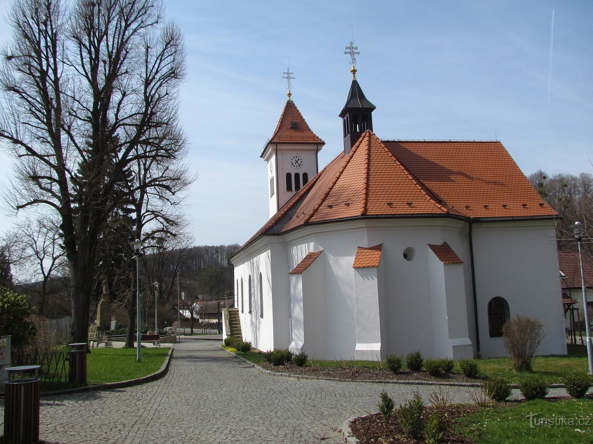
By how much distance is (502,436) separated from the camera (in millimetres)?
7527

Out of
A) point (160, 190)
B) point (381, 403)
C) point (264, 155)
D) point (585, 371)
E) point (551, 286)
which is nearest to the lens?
point (381, 403)

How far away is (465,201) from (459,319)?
6448 mm

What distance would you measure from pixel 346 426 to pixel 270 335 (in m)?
15.0

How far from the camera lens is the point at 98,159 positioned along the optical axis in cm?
2294

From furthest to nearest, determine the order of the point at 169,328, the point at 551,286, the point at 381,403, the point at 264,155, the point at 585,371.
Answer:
the point at 169,328 → the point at 264,155 → the point at 551,286 → the point at 585,371 → the point at 381,403

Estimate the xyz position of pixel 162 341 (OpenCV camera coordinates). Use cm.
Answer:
(-1134, 1015, 4337)

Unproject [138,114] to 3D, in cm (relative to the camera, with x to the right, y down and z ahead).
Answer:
(-771, -527, 2481)

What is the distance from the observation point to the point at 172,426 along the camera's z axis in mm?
9505

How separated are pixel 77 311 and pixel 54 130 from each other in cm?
798

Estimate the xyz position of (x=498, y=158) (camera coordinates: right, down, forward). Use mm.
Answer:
(10427, -3279, 25976)

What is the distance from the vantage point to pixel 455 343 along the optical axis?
18312 mm

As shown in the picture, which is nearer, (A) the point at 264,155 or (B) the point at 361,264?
(B) the point at 361,264

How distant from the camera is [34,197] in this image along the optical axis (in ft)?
72.5

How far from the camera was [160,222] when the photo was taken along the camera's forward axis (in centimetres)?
2772

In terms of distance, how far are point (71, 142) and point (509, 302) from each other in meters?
20.5

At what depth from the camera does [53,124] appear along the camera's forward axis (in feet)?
74.0

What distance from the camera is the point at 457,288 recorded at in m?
18.7

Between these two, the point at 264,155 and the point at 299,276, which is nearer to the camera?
the point at 299,276

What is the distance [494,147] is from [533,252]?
6857 millimetres

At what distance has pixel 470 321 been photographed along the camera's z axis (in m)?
21.1

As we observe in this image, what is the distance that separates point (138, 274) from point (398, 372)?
11284 mm

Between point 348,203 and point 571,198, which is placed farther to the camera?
point 571,198
